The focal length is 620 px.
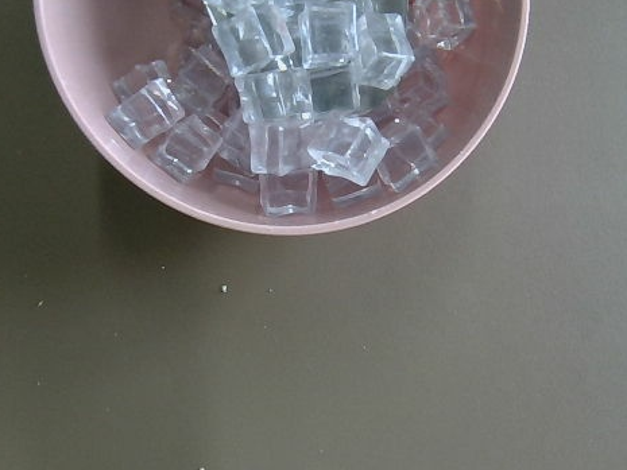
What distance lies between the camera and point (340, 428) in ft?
1.11

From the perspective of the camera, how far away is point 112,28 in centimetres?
29.8

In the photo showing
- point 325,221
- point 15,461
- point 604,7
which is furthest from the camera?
point 604,7

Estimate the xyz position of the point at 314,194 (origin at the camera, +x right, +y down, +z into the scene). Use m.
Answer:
(0.001, -0.019, 0.292)

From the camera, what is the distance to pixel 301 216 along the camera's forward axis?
28.8cm

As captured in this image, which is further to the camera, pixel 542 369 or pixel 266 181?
pixel 542 369

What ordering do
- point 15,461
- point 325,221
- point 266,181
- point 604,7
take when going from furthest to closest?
point 604,7 > point 15,461 > point 266,181 > point 325,221

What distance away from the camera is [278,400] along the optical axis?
0.34 metres

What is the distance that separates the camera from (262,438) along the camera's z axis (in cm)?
33.8

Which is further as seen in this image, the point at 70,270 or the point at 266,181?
the point at 70,270

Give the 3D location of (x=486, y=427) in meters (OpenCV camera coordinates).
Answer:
(0.097, 0.108, 0.342)

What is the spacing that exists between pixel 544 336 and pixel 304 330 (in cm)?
13.5

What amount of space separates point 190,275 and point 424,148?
14.8 cm

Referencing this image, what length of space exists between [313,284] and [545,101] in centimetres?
16.7

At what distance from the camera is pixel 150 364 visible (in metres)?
0.34

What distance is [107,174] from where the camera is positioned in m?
0.34

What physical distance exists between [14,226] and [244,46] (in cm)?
17.0

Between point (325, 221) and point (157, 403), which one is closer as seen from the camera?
point (325, 221)

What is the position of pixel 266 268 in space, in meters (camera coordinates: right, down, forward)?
(-0.026, 0.019, 0.344)

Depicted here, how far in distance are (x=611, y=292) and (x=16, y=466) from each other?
341mm

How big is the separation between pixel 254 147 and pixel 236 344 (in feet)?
0.39

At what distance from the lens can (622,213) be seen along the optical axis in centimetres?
35.2

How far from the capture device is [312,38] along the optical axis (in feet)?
0.85
